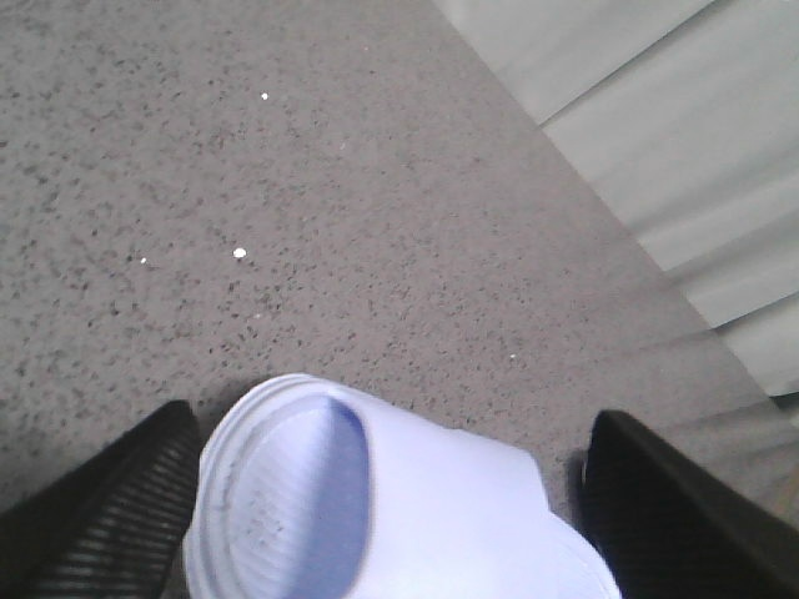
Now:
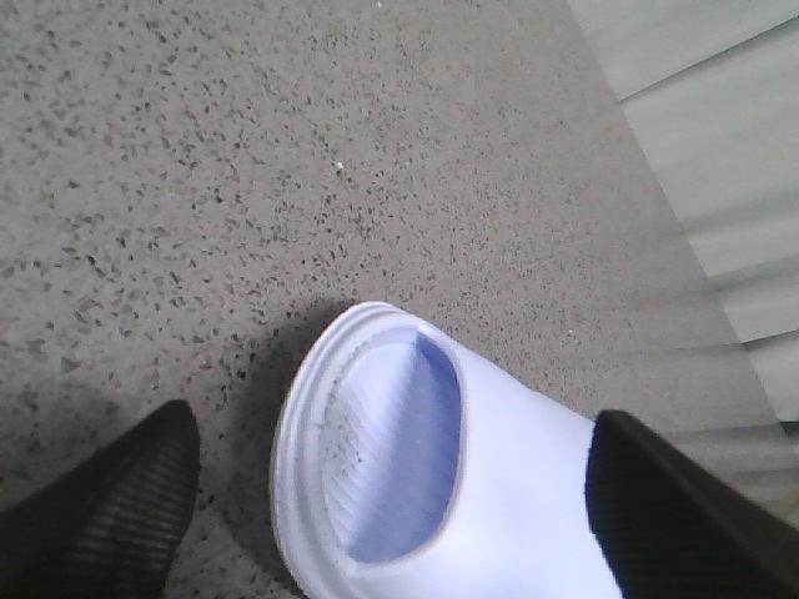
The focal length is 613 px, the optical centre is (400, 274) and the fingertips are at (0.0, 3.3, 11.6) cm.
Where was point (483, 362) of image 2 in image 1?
[396, 412]
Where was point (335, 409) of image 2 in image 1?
[239, 489]
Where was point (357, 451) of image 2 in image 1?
[277, 520]
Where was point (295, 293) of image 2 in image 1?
[205, 382]
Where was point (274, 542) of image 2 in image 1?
out of view
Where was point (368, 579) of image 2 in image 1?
out of view
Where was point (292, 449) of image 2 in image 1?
[198, 535]
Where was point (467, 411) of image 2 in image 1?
[374, 465]
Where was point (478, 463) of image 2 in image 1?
[389, 513]
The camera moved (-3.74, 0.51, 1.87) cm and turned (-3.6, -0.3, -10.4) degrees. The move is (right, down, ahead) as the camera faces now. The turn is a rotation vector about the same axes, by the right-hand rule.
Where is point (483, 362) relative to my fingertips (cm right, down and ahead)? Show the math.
Match in image 1: (396, 412)
Lens distortion: small
With the camera's turn undone = (396, 412) rotated by (3.6, 0.3, 10.4) degrees = (378, 370)
Disparity in x = 378 - 483 = -105 px
Pixels from centre = 378 - 400 = -22 px
Depth = (focal length * move right - pixels from centre * move ahead) / disparity = (613 * (-3.74) - (-22) * 1.87) / (-105) = (-2292.62 - (-41.14)) / (-105) = -2251.48 / (-105) = 21.4 cm
Right of the camera = (x - centre x) * depth / focal length = (483 - 400) * 21.4 / 613 = 2.9 cm
Down from the camera = (y - centre y) * depth / focal length = (362 - 274) * 21.4 / 613 = 3.1 cm
From the fingertips = (right, down, depth) - fingertips = (2.9, 3.1, 21.4) - (0.0, 3.3, 11.6) = (2.9, -0.2, 9.8) cm
Is that point where the fingertips would close? no
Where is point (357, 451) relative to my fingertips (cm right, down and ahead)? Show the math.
Match in image 1: (277, 520)
Lens distortion: small
With the camera's turn undone = (277, 520) rotated by (3.6, 0.3, 10.4) degrees = (245, 451)
Disparity in x = 245 - 357 = -112 px
Pixels from centre = 245 - 400 = -155 px
Depth = (focal length * move right - pixels from centre * move ahead) / disparity = (613 * (-3.74) - (-155) * 1.87) / (-112) = (-2292.62 - (-289.85)) / (-112) = -2002.77 / (-112) = 17.9 cm
Right of the camera = (x - centre x) * depth / focal length = (357 - 400) * 17.9 / 613 = -1.3 cm
Down from the camera = (y - centre y) * depth / focal length = (451 - 274) * 17.9 / 613 = 5.2 cm
From the fingertips = (right, down, depth) - fingertips = (-1.3, 5.2, 17.9) - (0.0, 3.3, 11.6) = (-1.3, 1.9, 6.3) cm
Is that point where the fingertips would close? no
